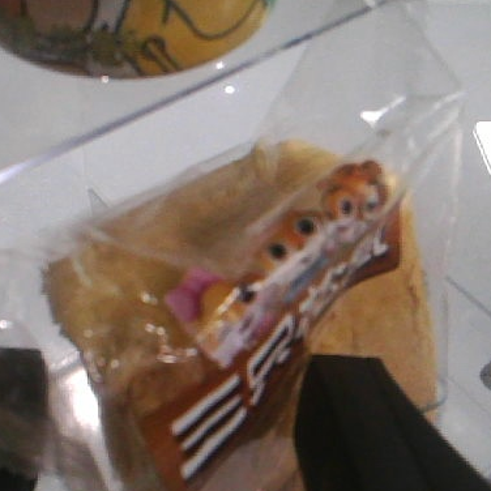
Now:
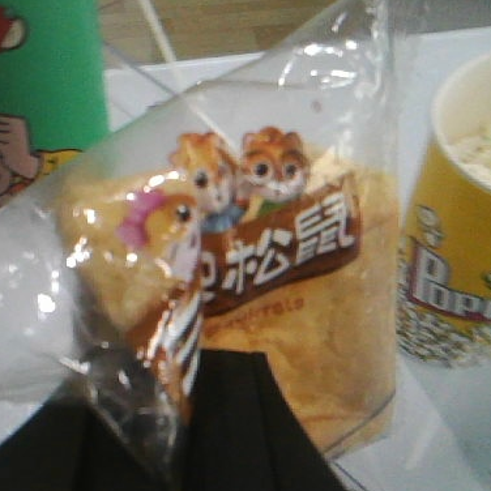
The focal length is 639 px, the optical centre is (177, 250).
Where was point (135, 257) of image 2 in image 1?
moved
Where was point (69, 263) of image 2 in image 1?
moved
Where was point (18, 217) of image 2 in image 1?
moved
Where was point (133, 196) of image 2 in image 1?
moved
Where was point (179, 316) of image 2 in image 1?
moved
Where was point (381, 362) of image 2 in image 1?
moved
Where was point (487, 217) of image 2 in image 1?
out of view
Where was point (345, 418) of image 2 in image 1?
moved
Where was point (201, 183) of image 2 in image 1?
moved
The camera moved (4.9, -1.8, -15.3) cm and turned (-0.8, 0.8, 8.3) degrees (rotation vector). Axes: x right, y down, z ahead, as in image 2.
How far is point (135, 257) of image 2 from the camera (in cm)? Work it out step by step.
In image 1: it moved, so can't triangulate
Depth: about 10.0 cm
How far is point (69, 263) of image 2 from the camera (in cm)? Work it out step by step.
In image 1: it moved, so can't triangulate
Depth: about 10.5 cm
